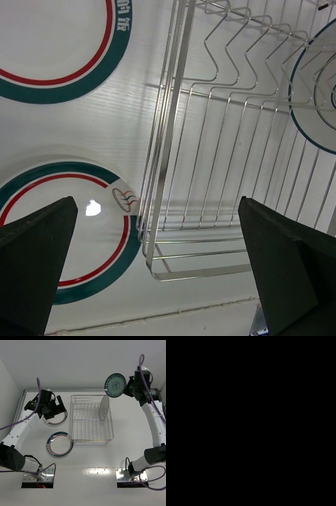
Question: what's the side-to-side gap from the fingers to the green-rimmed plate at (92, 238)
Answer in centimetres. Just the number. Count left as positive.
Answer: +9.6

Question: How far to go forward till I'm level with the green-rimmed plate at (92, 238), in centimetres? Just the number.
Answer: 8.5

